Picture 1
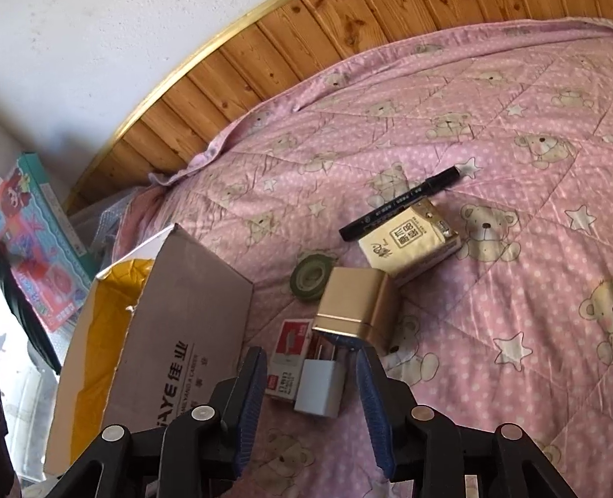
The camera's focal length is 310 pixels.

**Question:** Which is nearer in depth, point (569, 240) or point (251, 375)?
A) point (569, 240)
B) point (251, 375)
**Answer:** B

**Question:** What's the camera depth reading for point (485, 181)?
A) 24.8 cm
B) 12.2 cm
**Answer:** A

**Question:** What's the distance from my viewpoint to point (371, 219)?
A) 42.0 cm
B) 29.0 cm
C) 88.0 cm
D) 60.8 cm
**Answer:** B

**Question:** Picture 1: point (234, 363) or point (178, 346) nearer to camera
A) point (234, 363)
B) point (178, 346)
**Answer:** B

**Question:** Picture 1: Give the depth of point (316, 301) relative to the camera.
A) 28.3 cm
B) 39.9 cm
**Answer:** A

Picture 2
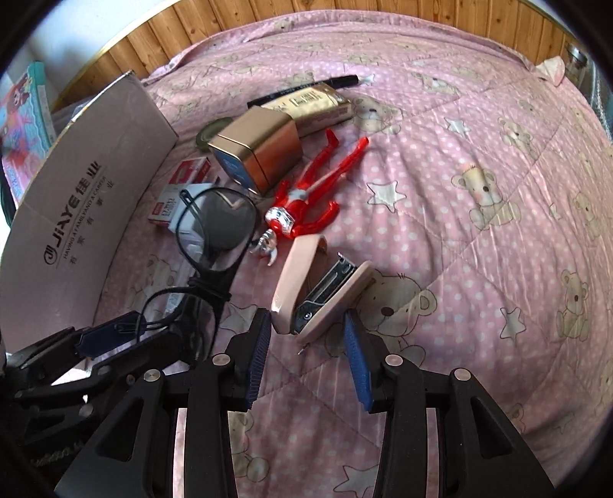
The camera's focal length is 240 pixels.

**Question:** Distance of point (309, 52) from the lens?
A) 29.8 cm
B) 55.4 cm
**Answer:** A

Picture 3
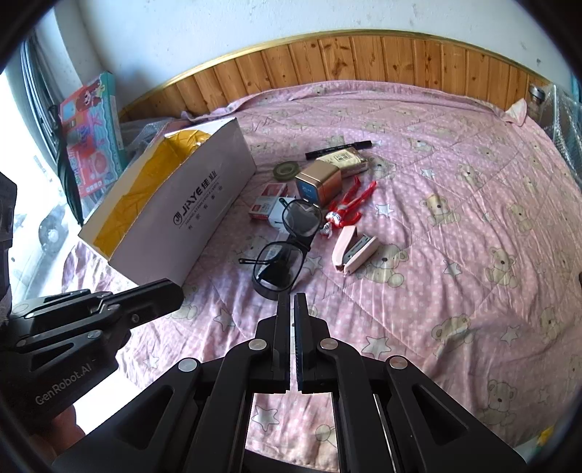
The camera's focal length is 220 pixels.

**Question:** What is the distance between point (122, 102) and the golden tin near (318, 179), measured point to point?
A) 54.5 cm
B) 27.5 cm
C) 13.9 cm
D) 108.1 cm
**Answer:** D

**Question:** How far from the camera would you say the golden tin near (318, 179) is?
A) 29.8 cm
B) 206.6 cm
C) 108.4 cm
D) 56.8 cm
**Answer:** A

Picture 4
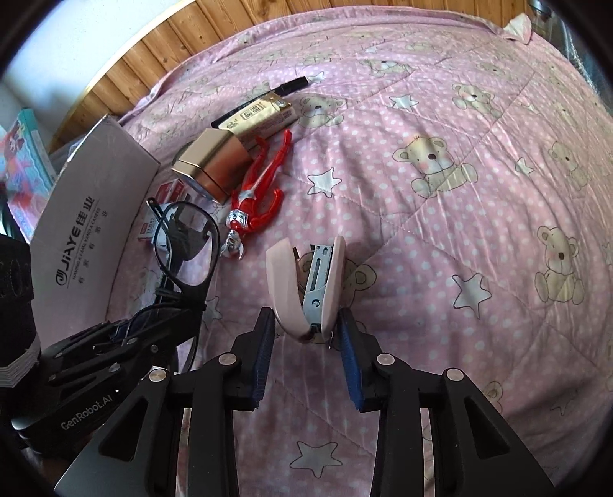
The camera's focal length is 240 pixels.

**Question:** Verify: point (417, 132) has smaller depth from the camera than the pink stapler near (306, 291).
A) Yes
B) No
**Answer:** B

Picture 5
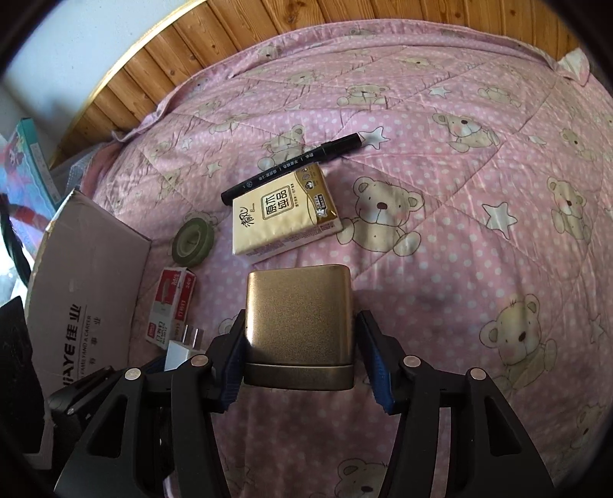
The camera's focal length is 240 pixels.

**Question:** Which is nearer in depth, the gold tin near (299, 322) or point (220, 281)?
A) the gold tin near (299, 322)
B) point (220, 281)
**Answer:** A

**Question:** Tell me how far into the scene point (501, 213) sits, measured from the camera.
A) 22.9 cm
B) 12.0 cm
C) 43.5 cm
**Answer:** B

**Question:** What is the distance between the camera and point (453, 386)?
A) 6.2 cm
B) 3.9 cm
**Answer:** A

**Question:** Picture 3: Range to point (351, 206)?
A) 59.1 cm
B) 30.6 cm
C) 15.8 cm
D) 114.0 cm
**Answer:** B

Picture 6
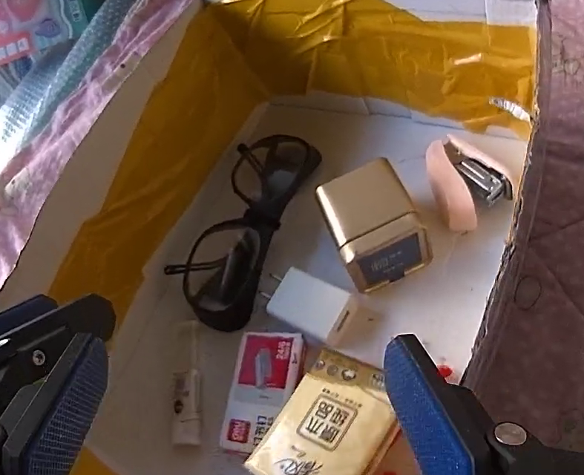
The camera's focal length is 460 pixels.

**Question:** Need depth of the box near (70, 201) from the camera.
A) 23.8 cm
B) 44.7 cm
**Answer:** A

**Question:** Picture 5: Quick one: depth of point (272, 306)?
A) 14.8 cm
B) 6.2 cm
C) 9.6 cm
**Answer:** C

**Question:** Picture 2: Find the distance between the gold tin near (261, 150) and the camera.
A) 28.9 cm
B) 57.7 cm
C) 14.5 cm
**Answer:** C

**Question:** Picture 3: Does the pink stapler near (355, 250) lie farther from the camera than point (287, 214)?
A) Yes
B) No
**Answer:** B

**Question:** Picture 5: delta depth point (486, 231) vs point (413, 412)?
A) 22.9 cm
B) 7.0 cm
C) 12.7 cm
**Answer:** B

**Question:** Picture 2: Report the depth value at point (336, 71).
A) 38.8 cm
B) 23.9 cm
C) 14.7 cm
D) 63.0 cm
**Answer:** B

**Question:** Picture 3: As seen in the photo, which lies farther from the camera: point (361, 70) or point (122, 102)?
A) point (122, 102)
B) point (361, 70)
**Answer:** A

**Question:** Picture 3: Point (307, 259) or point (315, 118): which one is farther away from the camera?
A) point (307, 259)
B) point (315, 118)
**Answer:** B

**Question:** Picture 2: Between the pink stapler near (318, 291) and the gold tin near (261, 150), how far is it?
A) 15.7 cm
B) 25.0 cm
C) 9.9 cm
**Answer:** C

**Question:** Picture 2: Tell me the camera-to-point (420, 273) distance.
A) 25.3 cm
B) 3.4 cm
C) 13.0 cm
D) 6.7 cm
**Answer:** C

